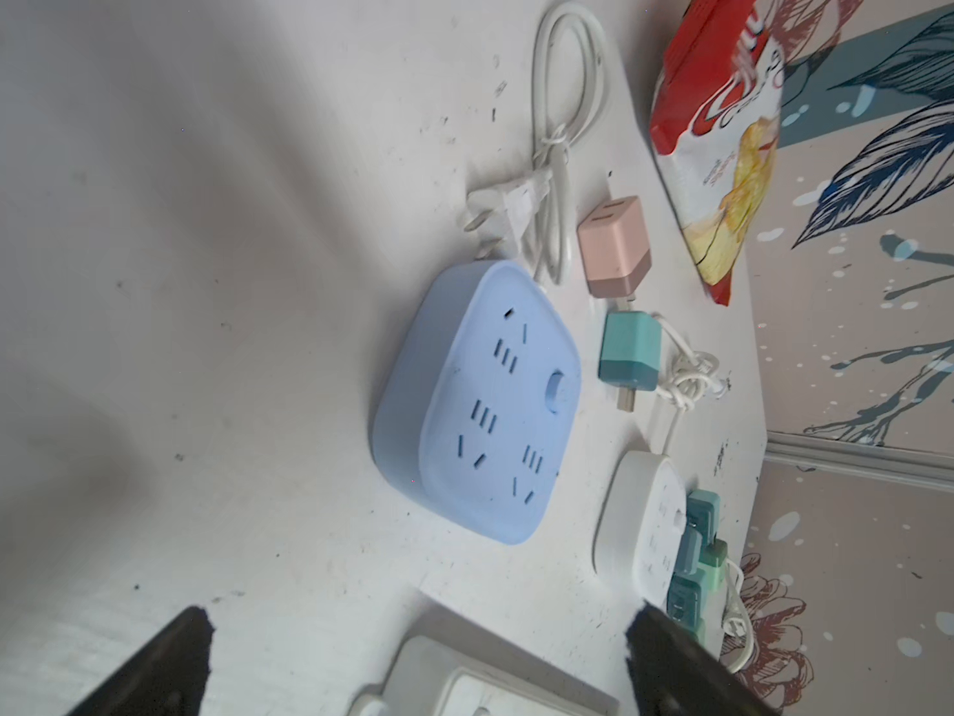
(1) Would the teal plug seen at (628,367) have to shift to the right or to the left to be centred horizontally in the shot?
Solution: Left
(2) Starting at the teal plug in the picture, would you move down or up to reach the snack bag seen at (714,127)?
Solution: Up
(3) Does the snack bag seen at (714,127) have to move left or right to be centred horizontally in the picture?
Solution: Left
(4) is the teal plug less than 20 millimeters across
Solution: No
